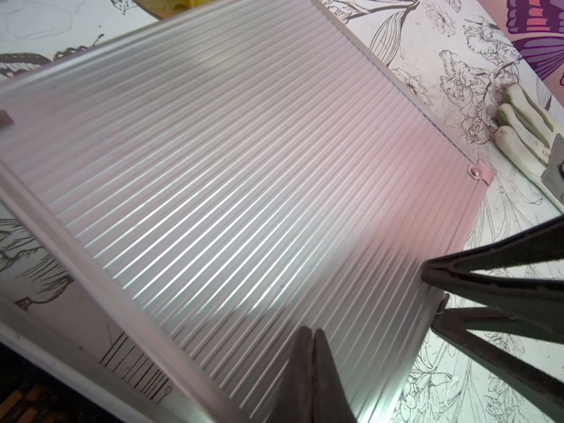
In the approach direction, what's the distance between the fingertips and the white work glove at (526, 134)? It's 10.2 in.
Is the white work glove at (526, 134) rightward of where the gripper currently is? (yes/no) yes
